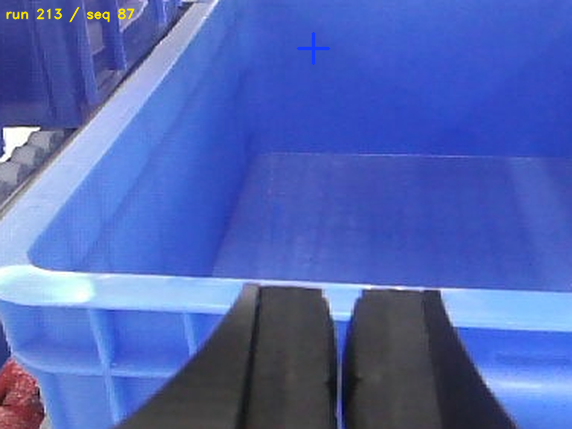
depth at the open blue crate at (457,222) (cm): 53.1
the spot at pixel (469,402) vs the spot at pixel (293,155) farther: spot at pixel (293,155)
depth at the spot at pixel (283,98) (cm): 61.8
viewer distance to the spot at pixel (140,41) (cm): 88.8
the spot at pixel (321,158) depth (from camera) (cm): 62.8
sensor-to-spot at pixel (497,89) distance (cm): 58.8
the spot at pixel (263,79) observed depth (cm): 61.0
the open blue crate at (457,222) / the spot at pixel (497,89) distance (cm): 12.8
